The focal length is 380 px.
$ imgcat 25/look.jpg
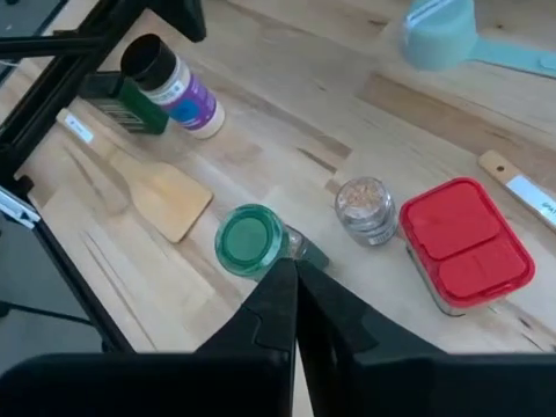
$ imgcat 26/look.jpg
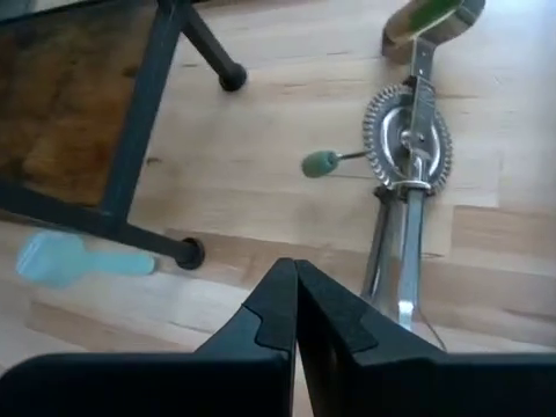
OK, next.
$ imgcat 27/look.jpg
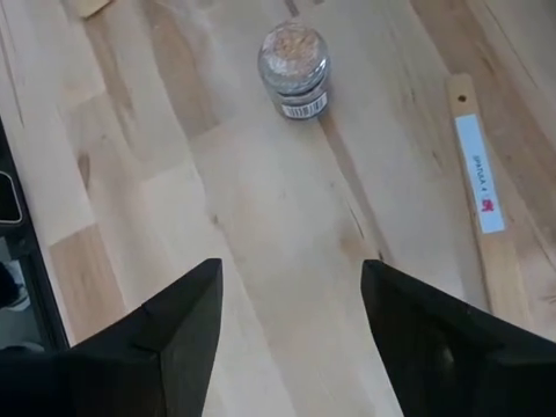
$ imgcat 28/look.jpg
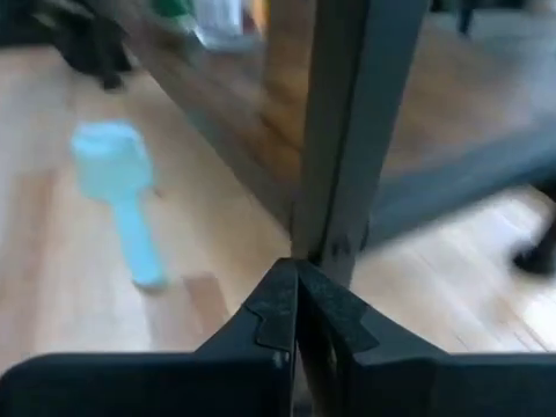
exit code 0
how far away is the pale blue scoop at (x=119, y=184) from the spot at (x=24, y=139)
From the spot at (x=24, y=139) to the pale blue scoop at (x=119, y=184) it is 17.3 cm.
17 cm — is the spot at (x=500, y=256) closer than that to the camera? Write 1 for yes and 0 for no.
0
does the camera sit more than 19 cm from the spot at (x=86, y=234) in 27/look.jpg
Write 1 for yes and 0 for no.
1
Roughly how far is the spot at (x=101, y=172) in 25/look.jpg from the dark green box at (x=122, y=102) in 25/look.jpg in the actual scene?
Measured in 3D, the distance from the spot at (x=101, y=172) in 25/look.jpg to the dark green box at (x=122, y=102) in 25/look.jpg is 11.4 cm.
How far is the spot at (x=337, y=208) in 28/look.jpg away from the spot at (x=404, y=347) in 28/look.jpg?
The spot at (x=337, y=208) in 28/look.jpg and the spot at (x=404, y=347) in 28/look.jpg are 4.3 cm apart.
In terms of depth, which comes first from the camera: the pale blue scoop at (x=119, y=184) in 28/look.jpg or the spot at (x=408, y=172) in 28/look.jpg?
Looking at the pale blue scoop at (x=119, y=184) in 28/look.jpg and the spot at (x=408, y=172) in 28/look.jpg, the camera sits closer to the spot at (x=408, y=172) in 28/look.jpg.
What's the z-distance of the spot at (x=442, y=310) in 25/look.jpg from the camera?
Looking through the camera, the spot at (x=442, y=310) in 25/look.jpg is about 27.1 cm away.
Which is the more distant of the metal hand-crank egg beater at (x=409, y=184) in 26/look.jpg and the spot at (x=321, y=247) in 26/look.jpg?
Comparing the spot at (x=321, y=247) in 26/look.jpg and the metal hand-crank egg beater at (x=409, y=184) in 26/look.jpg, the more distant object is the spot at (x=321, y=247) in 26/look.jpg.
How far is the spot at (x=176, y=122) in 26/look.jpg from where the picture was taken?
The spot at (x=176, y=122) in 26/look.jpg sits 40.5 cm from the camera.
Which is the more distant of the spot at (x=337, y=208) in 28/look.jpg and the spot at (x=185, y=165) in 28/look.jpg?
Of the spot at (x=337, y=208) in 28/look.jpg and the spot at (x=185, y=165) in 28/look.jpg, the more remote from the camera is the spot at (x=185, y=165) in 28/look.jpg.
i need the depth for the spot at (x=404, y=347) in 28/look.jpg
The spot at (x=404, y=347) in 28/look.jpg has a depth from the camera of 6.1 cm.
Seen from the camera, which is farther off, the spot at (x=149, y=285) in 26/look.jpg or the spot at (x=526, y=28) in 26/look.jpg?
When the spot at (x=149, y=285) in 26/look.jpg and the spot at (x=526, y=28) in 26/look.jpg are compared by camera distance, the farther is the spot at (x=149, y=285) in 26/look.jpg.
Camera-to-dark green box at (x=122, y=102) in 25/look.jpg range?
The dark green box at (x=122, y=102) in 25/look.jpg has a depth from the camera of 37.7 cm.
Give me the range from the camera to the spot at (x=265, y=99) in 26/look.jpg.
The z-distance from the camera to the spot at (x=265, y=99) in 26/look.jpg is 37.1 cm.
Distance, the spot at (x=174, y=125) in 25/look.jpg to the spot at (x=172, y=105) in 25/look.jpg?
The distance from the spot at (x=174, y=125) in 25/look.jpg to the spot at (x=172, y=105) in 25/look.jpg is 8.5 cm.
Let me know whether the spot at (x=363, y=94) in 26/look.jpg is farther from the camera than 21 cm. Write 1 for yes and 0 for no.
1
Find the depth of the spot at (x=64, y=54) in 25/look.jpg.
From where the picture was taken, the spot at (x=64, y=54) in 25/look.jpg is about 48.3 cm away.
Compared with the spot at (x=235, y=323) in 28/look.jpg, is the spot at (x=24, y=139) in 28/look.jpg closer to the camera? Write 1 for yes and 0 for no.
0
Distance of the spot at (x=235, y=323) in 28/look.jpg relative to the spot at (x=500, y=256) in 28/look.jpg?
From the spot at (x=500, y=256) in 28/look.jpg to the spot at (x=235, y=323) in 28/look.jpg it is 26.0 cm.
